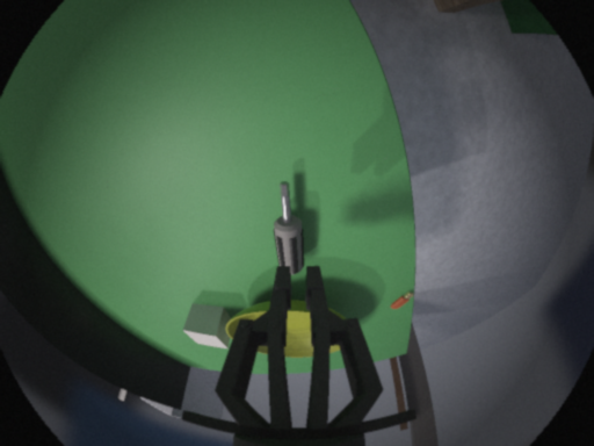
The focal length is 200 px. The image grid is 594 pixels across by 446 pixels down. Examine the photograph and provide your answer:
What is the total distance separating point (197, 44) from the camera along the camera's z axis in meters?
0.092

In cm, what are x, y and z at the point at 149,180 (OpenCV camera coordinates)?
(-14.7, -4.2, 15.8)

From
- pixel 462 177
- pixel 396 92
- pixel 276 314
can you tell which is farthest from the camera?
pixel 462 177

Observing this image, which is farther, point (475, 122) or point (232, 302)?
point (475, 122)

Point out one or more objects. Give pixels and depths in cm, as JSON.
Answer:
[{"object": "screwdriver", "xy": [289, 235], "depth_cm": 16.1}, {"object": "block", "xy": [208, 325], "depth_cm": 25.6}, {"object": "plug", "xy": [401, 300], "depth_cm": 25.4}]

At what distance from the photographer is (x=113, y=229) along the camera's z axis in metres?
0.198

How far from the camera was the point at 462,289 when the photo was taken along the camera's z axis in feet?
5.671

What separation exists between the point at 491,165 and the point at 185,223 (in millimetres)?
1664

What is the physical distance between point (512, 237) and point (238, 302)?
2.602 meters

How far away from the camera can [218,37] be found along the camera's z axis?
0.090 meters

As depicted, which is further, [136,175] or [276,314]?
[136,175]

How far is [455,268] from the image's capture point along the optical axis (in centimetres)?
148.3

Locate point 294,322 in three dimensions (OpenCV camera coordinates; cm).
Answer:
(-0.5, 16.0, 29.6)

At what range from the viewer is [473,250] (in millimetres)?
1341

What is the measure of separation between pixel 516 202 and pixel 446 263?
3.111ft

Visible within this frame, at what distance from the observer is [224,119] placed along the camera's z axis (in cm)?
12.9

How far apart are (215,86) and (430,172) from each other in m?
1.216

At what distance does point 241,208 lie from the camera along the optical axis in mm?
176
